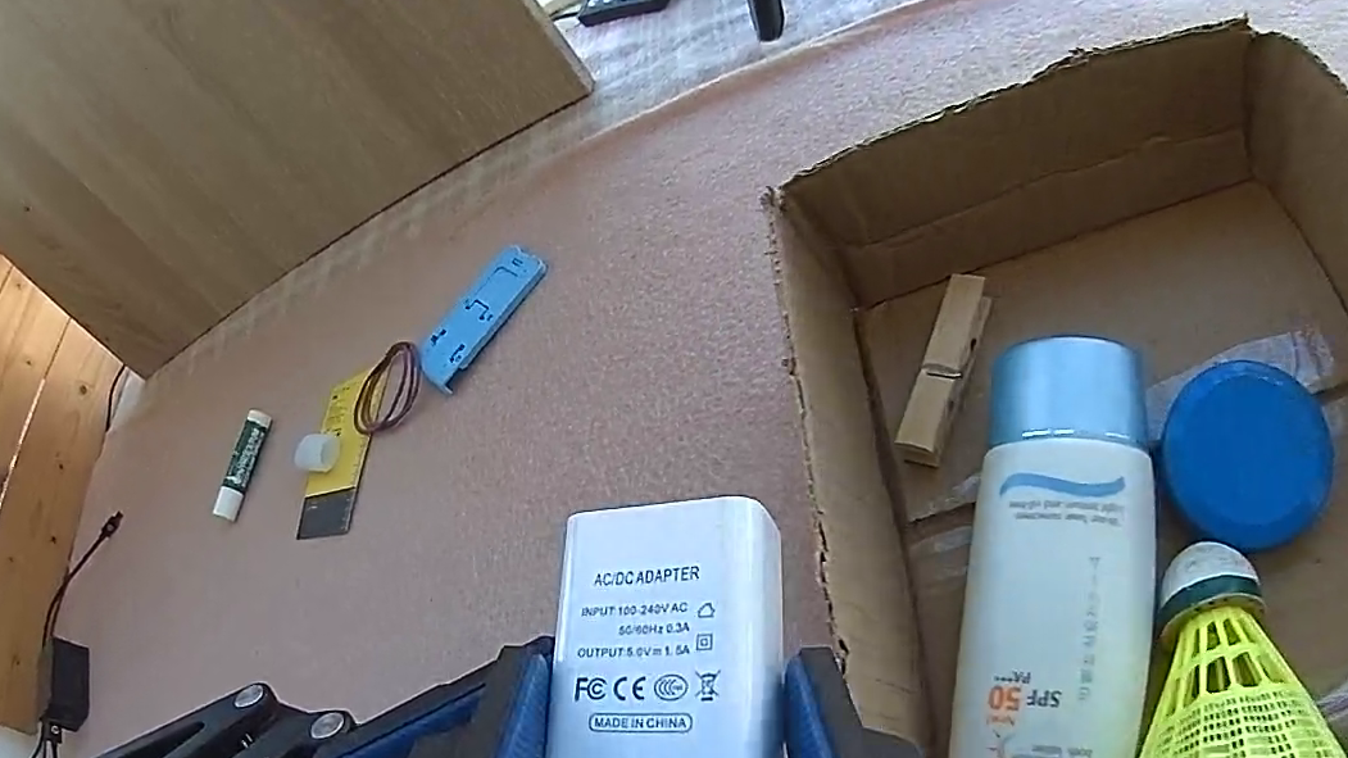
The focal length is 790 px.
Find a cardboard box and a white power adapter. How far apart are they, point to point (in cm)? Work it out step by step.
Cardboard box: pixel (817, 396), depth ~ 19.0 cm
White power adapter: pixel (665, 647), depth ~ 11.5 cm
Offset in the image plane ~ 5.7 cm
Depth offset = 19.0 - 11.5 = 7.5 cm
Distance = sqrt(offset in the image plane**2 + depth offset**2) = sqrt(5.7**2 + 7.5**2) = 9.4 cm
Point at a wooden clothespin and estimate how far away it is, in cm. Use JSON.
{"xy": [942, 372], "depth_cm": 21.5}
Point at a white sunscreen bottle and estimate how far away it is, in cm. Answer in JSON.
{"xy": [1049, 602], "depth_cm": 16.2}
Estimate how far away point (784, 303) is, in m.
0.196
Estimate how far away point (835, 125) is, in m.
0.305
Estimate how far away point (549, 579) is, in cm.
28.8
